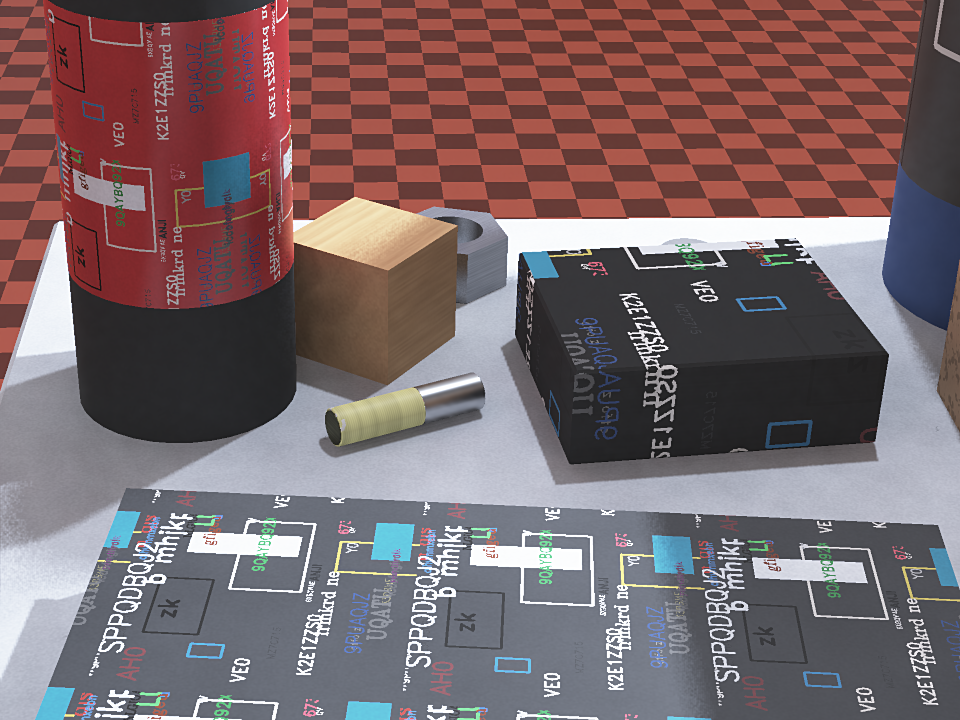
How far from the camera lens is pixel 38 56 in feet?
8.265

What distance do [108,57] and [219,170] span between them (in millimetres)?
38

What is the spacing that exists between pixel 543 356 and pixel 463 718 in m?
0.165

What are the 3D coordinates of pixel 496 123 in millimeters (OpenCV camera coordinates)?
(22, -314, 2340)

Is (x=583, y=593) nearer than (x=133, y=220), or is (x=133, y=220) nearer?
(x=583, y=593)

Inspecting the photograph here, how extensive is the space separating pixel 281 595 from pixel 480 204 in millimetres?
1750

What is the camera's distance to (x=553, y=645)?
35.9cm

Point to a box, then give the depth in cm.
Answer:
[695, 350], 46.1 cm

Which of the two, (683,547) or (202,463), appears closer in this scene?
(683,547)

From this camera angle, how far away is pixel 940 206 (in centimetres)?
52.5

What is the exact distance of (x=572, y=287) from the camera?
1.613 ft

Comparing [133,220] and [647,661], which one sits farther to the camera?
[133,220]

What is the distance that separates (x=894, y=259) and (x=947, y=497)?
12.0 centimetres

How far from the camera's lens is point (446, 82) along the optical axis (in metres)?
2.474

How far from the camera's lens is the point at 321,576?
377 mm

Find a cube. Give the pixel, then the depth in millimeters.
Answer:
(374,288), 485 millimeters

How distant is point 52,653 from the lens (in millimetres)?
389

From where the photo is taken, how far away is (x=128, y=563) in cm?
37.9

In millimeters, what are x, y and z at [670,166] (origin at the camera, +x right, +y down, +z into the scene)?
(241, -244, 2226)
